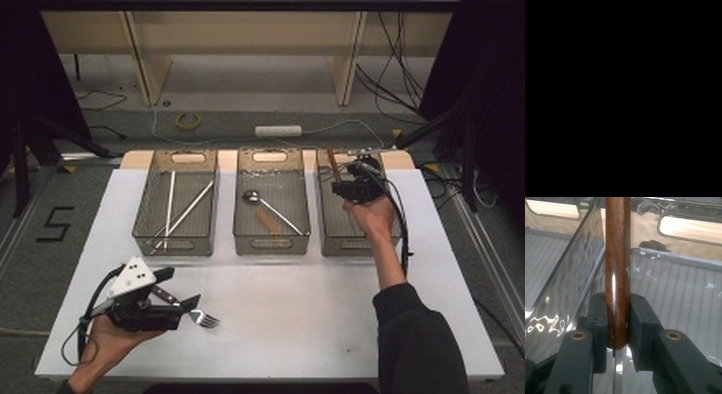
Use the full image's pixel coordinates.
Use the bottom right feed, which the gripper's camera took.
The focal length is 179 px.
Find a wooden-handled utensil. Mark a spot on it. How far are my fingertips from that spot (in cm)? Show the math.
Where the fingertips would meet: pixel (614, 306), depth ≈ 11.2 cm
Wooden-handled utensil: pixel (617, 259), depth ≈ 8.7 cm
Ahead = object depth − fingertip depth = 8.7 − 11.2 = -2.5 cm
Right of the fingertips ≈ -0.1 cm
Down from the fingertips ≈ -2.4 cm
Total distance = √(ahead² + right² + down²) = √((-2.5)² + (-0.1)² + (-2.4)²) = 3.5 cm
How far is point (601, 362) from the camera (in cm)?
7.7
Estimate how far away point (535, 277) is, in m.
0.246
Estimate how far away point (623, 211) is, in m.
0.083
